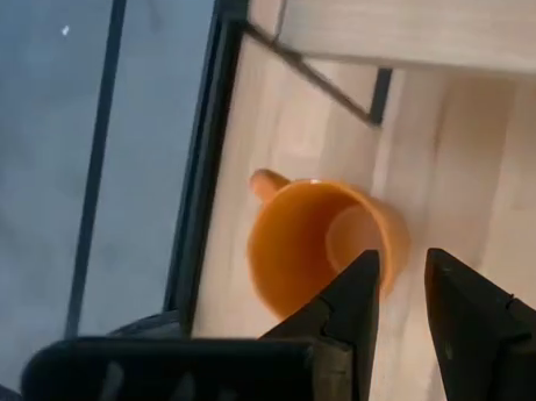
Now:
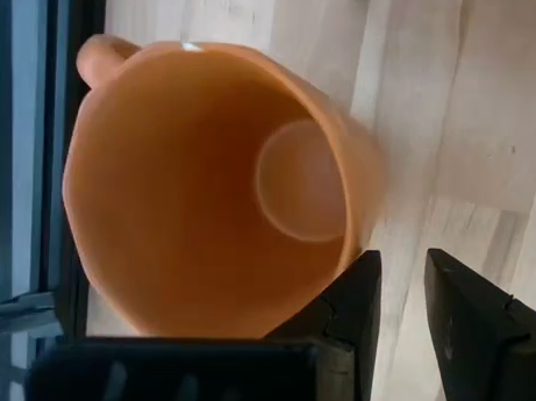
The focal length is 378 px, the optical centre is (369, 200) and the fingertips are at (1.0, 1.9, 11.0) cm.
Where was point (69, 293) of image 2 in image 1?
[185, 313]
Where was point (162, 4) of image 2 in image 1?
[257, 140]
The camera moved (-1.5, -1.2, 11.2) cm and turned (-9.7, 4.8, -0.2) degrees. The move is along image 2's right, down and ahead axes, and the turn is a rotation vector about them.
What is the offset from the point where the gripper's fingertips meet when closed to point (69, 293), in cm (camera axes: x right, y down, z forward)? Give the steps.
Same point in image 1: (185, 313)
Lens distortion: small
Corrected for the turn = (185, 313) rotated by (9.7, -4.8, 0.2) degrees = (151, 249)
Disparity in x = 151 - 69 = 82 px
Pixels from centre = 151 - 369 = -218 px
Depth = (focal length × move right - pixels from centre × move ahead) / disparity = (378 × (-1.5) - (-218) × 11.2) / 82 = (-567 - (-2441.6)) / 82 = 1874.6 / 82 = 22.9 cm
Right of the camera ≈ -18.5 cm
Down from the camera ≈ 5.7 cm
Offset = (right, down, depth) - fingertips = (-18.5, 5.7, 22.9) - (1.0, 1.9, 11.0) = (-19.5, 3.8, 11.9) cm
Would closing now pinch that exact spot? no
